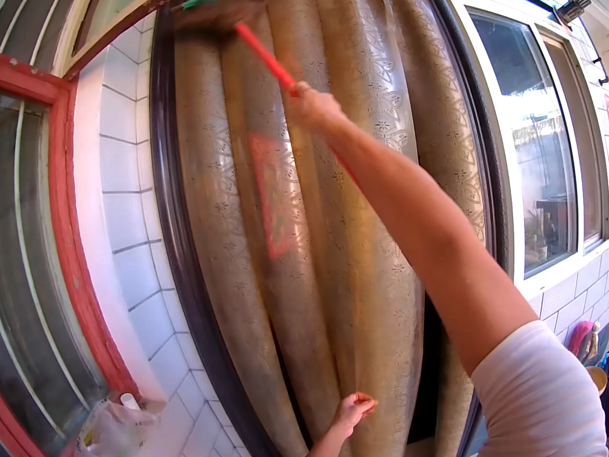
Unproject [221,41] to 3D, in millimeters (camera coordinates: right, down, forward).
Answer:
(-226, -491, 534)

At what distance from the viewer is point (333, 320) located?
611 millimetres

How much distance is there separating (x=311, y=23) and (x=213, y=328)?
2.778ft

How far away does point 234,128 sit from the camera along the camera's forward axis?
601mm

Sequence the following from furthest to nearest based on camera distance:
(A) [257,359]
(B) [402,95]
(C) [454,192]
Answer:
(A) [257,359] → (C) [454,192] → (B) [402,95]

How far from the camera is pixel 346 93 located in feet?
1.65

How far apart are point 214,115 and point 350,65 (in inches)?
13.73

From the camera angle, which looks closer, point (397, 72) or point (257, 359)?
point (397, 72)

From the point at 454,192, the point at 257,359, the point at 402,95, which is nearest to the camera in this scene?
the point at 402,95

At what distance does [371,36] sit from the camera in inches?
19.38

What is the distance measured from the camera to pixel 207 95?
1.855ft

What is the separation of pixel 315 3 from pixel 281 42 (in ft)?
0.55

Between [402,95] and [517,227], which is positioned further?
[517,227]

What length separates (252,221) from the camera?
63.2cm

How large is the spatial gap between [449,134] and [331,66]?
0.32m

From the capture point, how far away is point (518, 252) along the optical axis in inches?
22.60

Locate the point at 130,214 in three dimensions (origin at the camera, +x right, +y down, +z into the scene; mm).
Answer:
(-462, -33, 581)

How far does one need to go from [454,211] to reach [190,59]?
0.72 metres

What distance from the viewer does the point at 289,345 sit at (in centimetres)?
63.2

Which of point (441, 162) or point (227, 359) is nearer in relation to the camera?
point (441, 162)

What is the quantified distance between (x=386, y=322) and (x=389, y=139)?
0.37 metres

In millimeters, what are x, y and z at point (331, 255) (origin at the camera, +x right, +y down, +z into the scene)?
(62, 61, 590)

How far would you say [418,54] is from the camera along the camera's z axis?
509 millimetres
